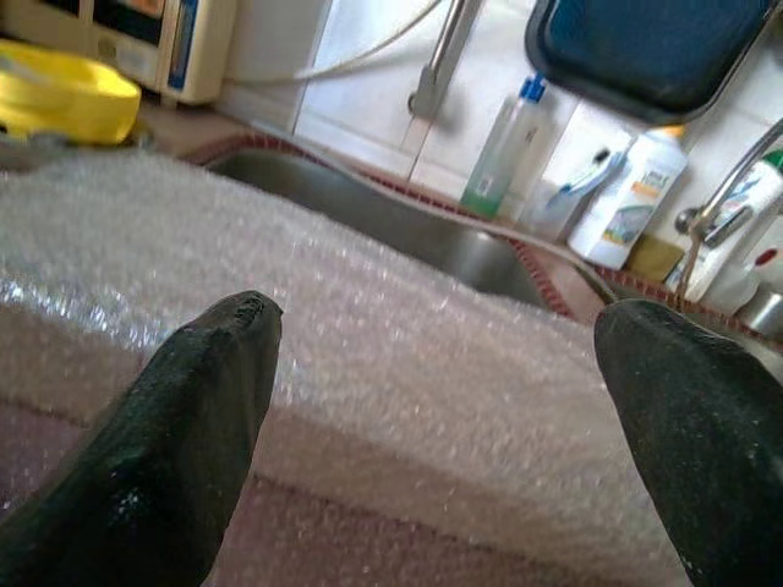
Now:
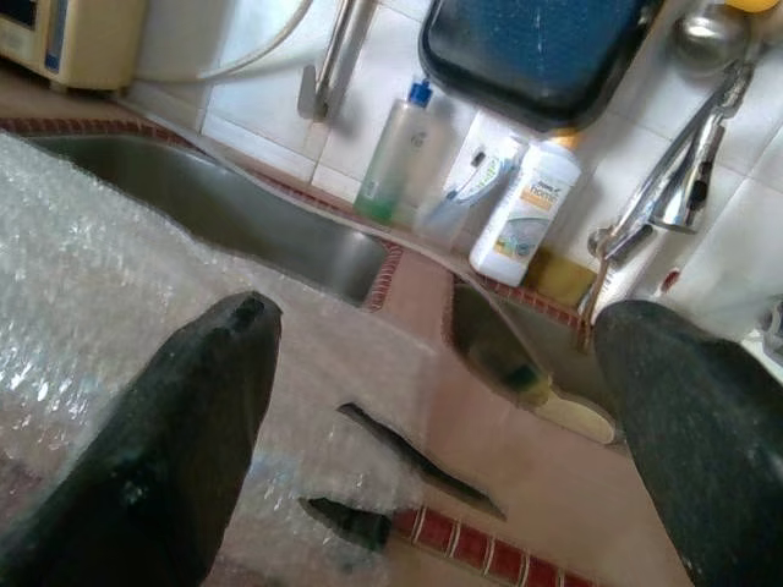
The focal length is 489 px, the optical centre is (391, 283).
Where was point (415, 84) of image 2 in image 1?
[528, 82]
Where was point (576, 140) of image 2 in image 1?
[683, 129]
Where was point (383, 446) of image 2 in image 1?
hidden
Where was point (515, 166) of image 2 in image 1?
[625, 158]
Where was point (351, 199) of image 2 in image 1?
[456, 195]
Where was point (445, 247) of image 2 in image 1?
[552, 238]
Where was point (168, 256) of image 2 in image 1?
[480, 315]
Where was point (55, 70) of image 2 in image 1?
[179, 88]
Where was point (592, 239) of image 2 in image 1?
[679, 217]
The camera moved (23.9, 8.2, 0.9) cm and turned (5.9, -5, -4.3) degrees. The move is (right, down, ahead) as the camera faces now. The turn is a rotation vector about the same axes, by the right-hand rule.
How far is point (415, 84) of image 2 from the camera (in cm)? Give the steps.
Same point in image 1: (528, 82)
Lens distortion: small
Without the rotation = (528, 82) rotated by (-5.9, 5, 4.3) degrees = (582, 146)
Parallax in x = 582 - 415 = 167 px
Pixels from centre = 582 - 391 = 191 px
Depth = (focal length * move right - pixels from centre * move ahead) / parallax = (489 * 23.9 - 191 * 0.9) / 167 = (11687.1 - 171.9) / 167 = 11515.2 / 167 = 69.0 cm
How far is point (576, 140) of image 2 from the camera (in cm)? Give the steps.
Same point in image 1: (683, 129)
Lens distortion: small
Without the rotation = (683, 129) rotated by (-5.9, 5, 4.3) degrees = (745, 200)
Parallax in x = 745 - 576 = 169 px
Pixels from centre = 745 - 391 = 354 px
Depth = (focal length * move right - pixels from centre * move ahead) / parallax = (489 * 23.9 - 354 * 0.9) / 169 = (11687.1 - 318.6) / 169 = 11368.5 / 169 = 67.3 cm
